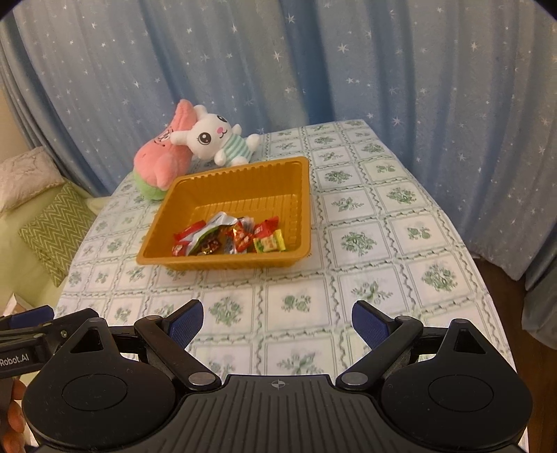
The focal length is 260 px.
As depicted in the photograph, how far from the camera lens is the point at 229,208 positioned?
0.487m

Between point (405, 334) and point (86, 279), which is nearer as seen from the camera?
point (405, 334)

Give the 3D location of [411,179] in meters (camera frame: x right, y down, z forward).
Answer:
(0.255, -0.117, 0.441)

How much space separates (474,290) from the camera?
0.272 meters

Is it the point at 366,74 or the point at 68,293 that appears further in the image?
the point at 366,74

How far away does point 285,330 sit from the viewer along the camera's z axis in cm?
30.9

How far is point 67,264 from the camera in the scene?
3.146ft

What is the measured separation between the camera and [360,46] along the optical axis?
52.3 centimetres

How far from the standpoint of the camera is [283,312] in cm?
32.8

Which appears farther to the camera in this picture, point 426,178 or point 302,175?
point 426,178

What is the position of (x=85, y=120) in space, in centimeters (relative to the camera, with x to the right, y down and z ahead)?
(-92.1, -57.6, 89.4)

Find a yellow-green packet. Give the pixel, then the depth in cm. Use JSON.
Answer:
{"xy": [270, 242], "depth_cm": 37.3}

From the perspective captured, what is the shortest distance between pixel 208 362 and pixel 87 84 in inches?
45.50

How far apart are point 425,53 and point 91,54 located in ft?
3.749

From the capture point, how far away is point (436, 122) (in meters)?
0.623

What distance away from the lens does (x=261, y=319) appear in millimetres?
327

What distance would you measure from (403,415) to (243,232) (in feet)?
1.161

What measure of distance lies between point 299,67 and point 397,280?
59.2cm
